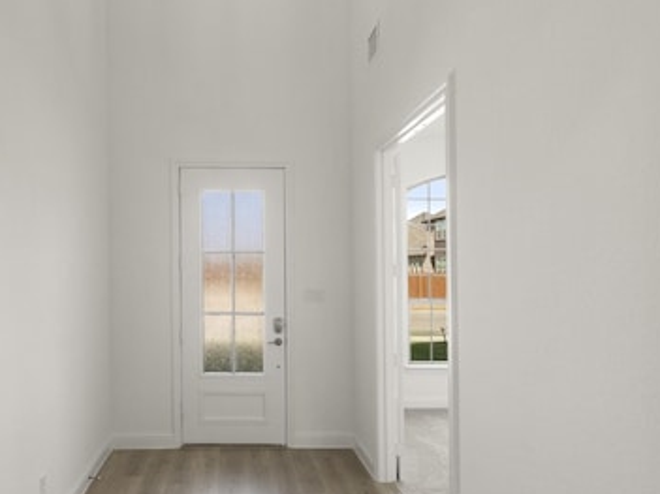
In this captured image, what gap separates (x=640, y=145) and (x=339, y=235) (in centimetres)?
371

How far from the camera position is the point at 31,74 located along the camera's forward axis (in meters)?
3.09

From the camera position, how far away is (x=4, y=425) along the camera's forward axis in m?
2.64

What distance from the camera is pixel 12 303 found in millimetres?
2764

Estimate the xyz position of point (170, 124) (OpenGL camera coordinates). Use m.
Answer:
(-1.23, 0.94, -5.03)

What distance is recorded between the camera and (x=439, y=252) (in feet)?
23.5

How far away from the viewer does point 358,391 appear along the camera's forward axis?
5.03m

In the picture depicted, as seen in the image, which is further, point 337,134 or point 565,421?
point 337,134

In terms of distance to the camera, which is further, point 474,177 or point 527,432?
point 474,177

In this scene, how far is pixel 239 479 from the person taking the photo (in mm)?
4324

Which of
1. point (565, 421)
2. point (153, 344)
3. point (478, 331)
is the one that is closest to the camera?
point (565, 421)

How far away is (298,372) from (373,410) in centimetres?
84

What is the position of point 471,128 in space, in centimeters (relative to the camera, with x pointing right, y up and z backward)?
(53, 46, -266)

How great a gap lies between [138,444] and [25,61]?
122 inches

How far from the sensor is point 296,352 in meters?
5.15

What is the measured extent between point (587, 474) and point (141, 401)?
12.6 feet

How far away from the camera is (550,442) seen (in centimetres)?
203

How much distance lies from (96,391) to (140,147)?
1843 mm

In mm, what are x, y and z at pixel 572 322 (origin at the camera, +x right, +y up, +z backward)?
(640, -201, -1888)

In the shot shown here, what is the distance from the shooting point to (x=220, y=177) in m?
5.10

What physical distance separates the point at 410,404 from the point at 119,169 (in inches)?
146

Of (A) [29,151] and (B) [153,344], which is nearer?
(A) [29,151]

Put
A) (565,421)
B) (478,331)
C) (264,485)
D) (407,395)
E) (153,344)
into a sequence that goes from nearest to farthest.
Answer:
1. (565,421)
2. (478,331)
3. (264,485)
4. (153,344)
5. (407,395)
